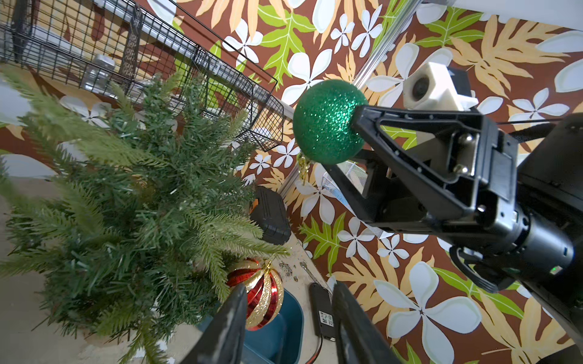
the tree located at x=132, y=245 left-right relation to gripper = Left.
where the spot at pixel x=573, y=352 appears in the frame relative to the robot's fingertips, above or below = Below.
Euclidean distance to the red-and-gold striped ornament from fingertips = 0.154 m.
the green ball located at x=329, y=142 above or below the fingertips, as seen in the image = Above.
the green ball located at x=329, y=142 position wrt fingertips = 0.026 m right; 0.048 m up; 0.069 m forward.
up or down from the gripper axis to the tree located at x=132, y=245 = Down.
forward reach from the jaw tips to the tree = 0.087 m.
